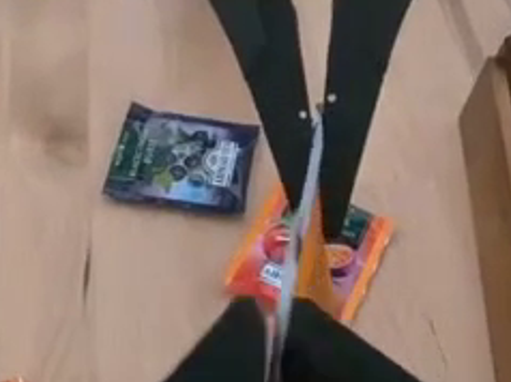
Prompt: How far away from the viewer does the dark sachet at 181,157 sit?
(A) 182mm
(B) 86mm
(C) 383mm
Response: (C) 383mm

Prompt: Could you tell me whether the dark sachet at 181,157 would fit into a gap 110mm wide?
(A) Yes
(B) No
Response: (A) Yes

